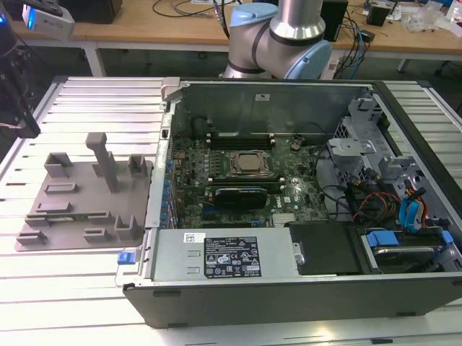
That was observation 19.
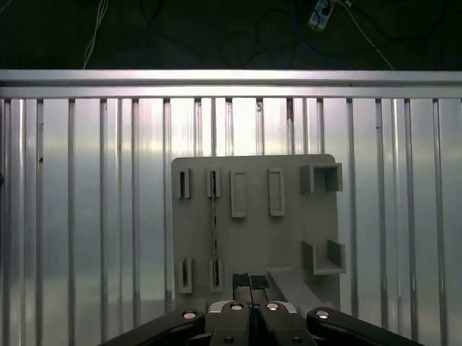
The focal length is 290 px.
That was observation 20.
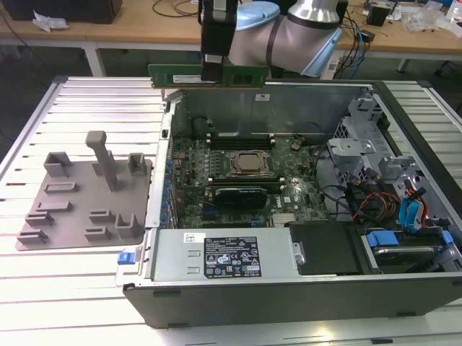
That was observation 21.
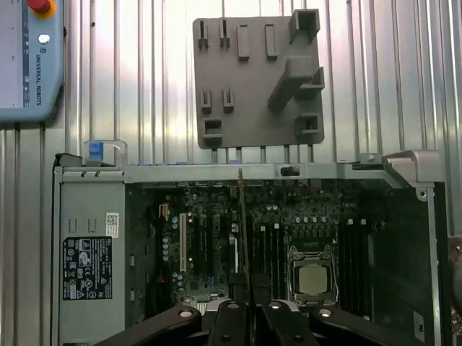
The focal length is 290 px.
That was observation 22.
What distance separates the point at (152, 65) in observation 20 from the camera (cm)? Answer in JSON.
{"result_cm": 116.1}
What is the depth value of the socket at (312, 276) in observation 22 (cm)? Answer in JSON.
{"result_cm": 43.6}
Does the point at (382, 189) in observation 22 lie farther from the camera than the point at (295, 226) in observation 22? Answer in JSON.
{"result": false}
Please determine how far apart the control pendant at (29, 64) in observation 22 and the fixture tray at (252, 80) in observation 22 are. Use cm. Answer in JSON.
{"result_cm": 34.6}
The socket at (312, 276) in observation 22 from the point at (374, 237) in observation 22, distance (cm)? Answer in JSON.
{"result_cm": 11.3}
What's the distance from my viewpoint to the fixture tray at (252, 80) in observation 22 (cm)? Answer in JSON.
{"result_cm": 46.7}
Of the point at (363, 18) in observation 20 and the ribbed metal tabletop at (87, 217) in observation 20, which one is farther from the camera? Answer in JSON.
{"result": "point at (363, 18) in observation 20"}
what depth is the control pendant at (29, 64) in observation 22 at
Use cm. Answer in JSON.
{"result_cm": 43.1}
